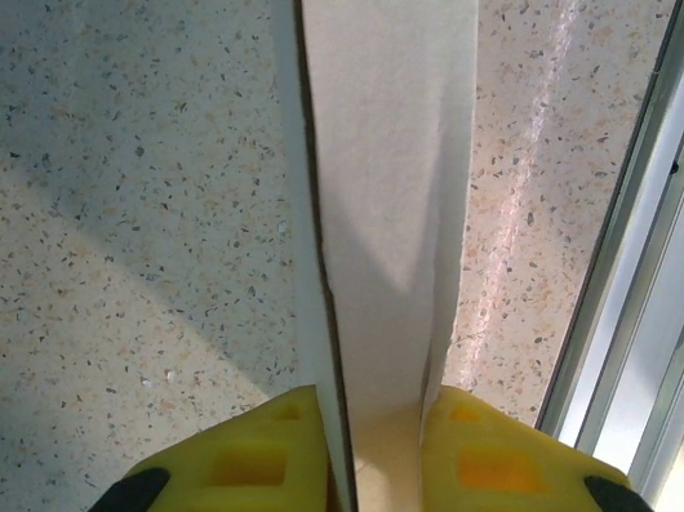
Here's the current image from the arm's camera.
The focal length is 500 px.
distance point [275, 139] and point [105, 283]
Use cm. Just the number. -> 9.2
Range to point [72, 495] (cm)? Just the number. -> 23.7
the depth at point [105, 283] (cm)? Just the number. -> 21.2
